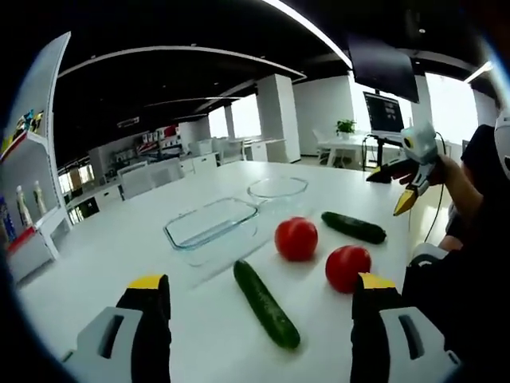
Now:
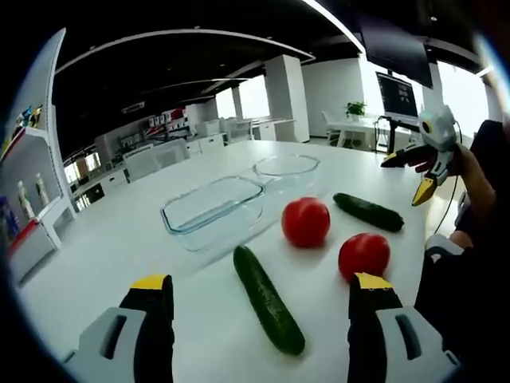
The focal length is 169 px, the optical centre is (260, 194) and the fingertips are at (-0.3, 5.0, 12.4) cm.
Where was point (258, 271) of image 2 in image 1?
[256, 281]
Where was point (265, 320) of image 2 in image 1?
[265, 321]
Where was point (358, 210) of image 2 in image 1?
[344, 226]
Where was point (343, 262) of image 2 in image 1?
[330, 271]
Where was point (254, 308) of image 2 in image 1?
[254, 312]
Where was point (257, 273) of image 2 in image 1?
[256, 282]
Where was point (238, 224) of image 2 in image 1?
[236, 242]
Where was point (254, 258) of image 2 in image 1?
[252, 270]
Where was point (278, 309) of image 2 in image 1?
[276, 312]
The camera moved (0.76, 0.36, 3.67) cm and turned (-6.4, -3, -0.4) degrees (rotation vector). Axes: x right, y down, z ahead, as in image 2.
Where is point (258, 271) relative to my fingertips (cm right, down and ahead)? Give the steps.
In image 1: (256, 281)
Lens distortion: too large to triangulate
Depth by eye ≈ 18.2 cm
Right of the camera ≈ -0.3 cm
Down from the camera ≈ 8.9 cm
From the fingertips = (right, down, depth) − fingertips = (-0.3, 8.9, 18.2) − (-0.3, 5.0, 12.4) = (0.0, 3.9, 5.8) cm
Between the fingers? no
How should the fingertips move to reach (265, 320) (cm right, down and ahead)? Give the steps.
In image 1: (265, 321)
Lens distortion: too large to triangulate
Depth by eye ≈ 13.0 cm
Right of the camera ≈ 0.5 cm
Down from the camera ≈ 12.1 cm
From the fingertips = (right, down, depth) − fingertips = (0.5, 12.1, 13.0) − (-0.3, 5.0, 12.4) = (0.8, 7.1, 0.6) cm
Between the fingers? no
